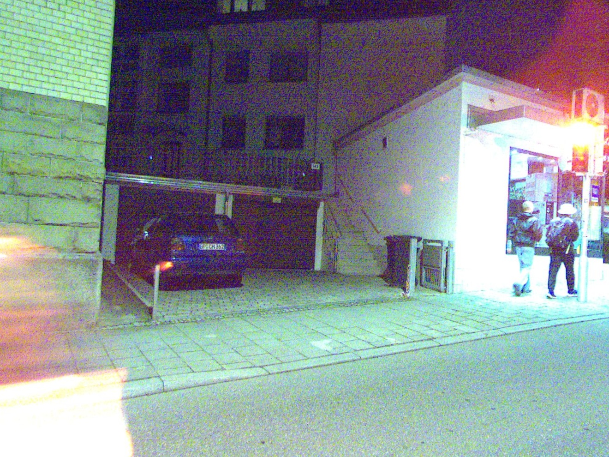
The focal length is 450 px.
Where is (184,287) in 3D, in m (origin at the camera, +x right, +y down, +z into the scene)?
(-2.16, 1.02, 8.22)

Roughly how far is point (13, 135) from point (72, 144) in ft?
1.96

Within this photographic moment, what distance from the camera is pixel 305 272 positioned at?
11.3 meters

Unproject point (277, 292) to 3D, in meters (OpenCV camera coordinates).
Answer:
(-0.47, 1.10, 8.10)

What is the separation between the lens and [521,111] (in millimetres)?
8024

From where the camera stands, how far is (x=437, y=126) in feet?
31.5

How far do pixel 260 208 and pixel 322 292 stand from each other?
5580 millimetres

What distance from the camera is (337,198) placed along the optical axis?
1613cm

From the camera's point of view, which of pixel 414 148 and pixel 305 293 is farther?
pixel 414 148

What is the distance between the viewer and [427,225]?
9.87 metres

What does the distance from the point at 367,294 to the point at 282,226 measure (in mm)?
5797

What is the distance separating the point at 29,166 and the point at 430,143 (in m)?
7.58

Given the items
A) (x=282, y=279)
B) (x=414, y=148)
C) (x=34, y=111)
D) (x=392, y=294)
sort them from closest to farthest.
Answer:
(x=34, y=111), (x=392, y=294), (x=282, y=279), (x=414, y=148)

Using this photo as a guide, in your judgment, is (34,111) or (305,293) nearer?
(34,111)

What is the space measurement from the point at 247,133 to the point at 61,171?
45.2 feet

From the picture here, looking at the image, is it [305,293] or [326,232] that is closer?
[305,293]

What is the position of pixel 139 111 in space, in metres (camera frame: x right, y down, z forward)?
(-7.11, -4.83, 19.51)

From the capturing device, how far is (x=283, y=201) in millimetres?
13324

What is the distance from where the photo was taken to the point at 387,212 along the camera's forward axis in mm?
11956

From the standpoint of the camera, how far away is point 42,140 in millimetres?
5312

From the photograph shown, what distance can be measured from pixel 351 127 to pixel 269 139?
6.18 metres

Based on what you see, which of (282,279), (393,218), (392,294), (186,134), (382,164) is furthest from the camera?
(186,134)

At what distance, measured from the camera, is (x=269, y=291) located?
8116 millimetres
